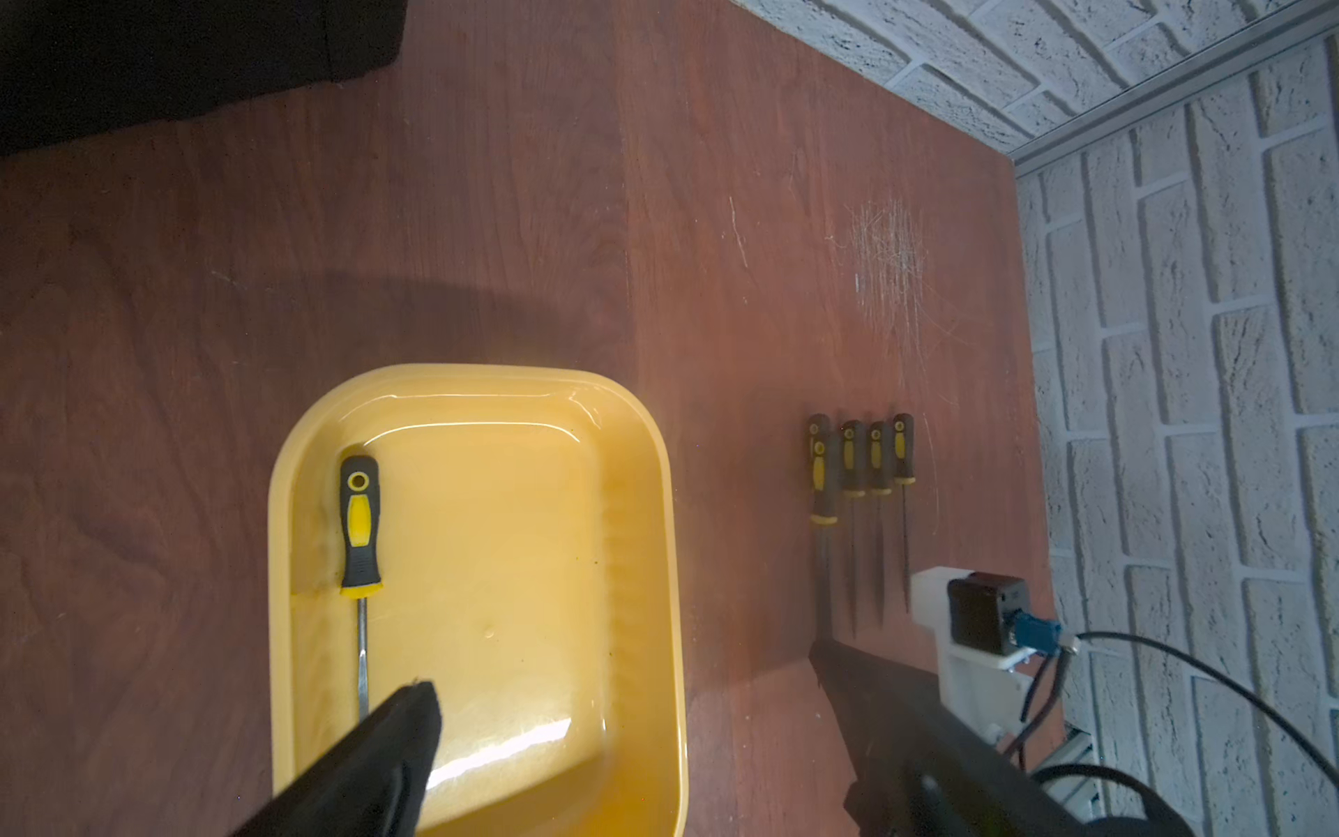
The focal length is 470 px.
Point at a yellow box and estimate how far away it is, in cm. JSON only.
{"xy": [523, 608], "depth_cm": 26.7}
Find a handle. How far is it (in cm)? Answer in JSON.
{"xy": [360, 478], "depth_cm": 22.4}
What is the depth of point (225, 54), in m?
0.189
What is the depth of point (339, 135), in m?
0.243
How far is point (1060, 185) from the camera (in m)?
0.639
